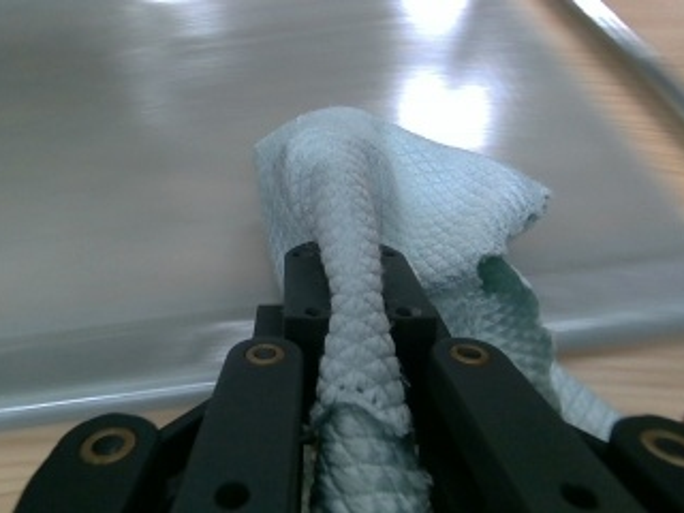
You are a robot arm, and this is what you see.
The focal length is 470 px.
depth at the pale green cloth at [396, 201] ... 11 centimetres
the spot at pixel [276, 65] distance from lens ... 20 centimetres
depth reading for the spot at pixel [180, 396] ... 11 centimetres
distance camera to the spot at pixel [439, 405] ... 7 centimetres
the spot at pixel [405, 475] or the spot at pixel [182, 291] in front ... the spot at pixel [405, 475]
farther from lens, the spot at pixel [304, 330] or the spot at pixel [13, 477] ... the spot at pixel [13, 477]
est. distance the pale green cloth at [396, 201] to the spot at pixel [304, 330] ... 5 centimetres
